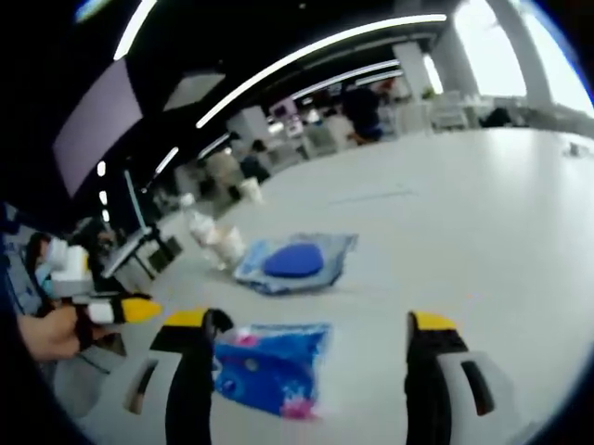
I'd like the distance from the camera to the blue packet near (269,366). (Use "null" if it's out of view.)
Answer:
15.8 cm
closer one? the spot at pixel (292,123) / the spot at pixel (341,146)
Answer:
The spot at pixel (341,146)
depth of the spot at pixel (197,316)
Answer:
8.9 cm
